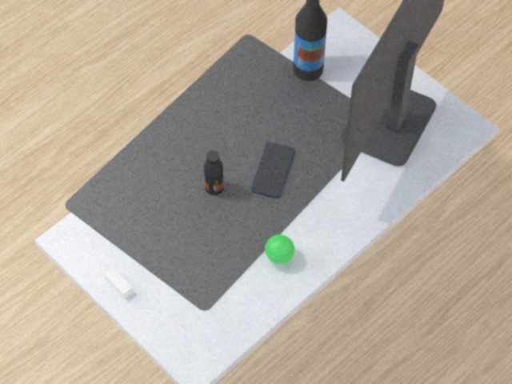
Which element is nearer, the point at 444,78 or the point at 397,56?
the point at 397,56

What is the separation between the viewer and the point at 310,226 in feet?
9.034

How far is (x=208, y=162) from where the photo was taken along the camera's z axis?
2697 mm

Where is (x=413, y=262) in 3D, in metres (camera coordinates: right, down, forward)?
(0.453, 0.202, 3.490)

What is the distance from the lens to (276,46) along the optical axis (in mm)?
3917

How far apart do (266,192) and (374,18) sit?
4.506ft

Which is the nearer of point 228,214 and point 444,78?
point 228,214

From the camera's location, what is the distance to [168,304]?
2.645 meters

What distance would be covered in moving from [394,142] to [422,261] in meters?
0.719

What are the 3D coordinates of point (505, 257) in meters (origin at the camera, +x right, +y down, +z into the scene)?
(0.721, 0.189, 3.500)

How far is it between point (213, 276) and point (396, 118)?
1.889ft

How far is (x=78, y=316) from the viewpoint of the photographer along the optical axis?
339.1cm

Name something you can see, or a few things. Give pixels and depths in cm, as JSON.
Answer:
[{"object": "bottle", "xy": [214, 174], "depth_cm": 271.8}, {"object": "monitor", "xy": [394, 86], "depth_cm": 274.2}]

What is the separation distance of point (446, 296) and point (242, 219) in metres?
0.911

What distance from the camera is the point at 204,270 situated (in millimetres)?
2688

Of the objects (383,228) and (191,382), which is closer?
(191,382)

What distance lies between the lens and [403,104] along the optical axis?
281.0cm

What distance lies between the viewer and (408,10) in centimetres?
255.5
